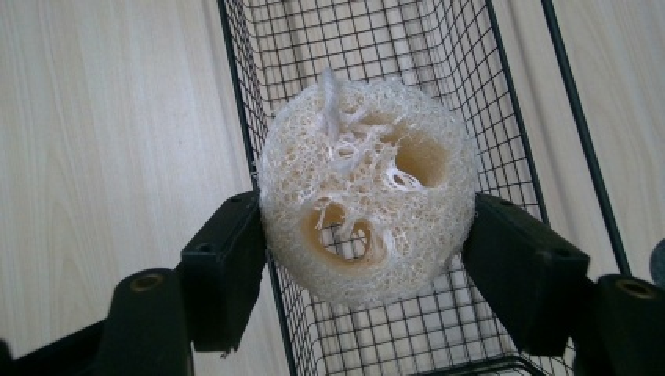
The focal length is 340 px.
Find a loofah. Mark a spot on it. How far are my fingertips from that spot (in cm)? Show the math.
Where the fingertips would meet: pixel (358, 207), depth ≈ 11.2 cm
Loofah: pixel (366, 166), depth ≈ 8.4 cm
Ahead = object depth - fingertip depth = 8.4 - 11.2 = -2.8 cm
Right of the fingertips ≈ 0.0 cm
Down from the fingertips ≈ -1.2 cm
Straight-line distance = sqrt(ahead^2 + right^2 + down^2) = sqrt((-2.8)^2 + 0.0^2 + (-1.2)^2) = 3.0 cm
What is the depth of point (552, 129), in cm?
25.9
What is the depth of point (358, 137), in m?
0.085
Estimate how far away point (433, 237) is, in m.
0.084
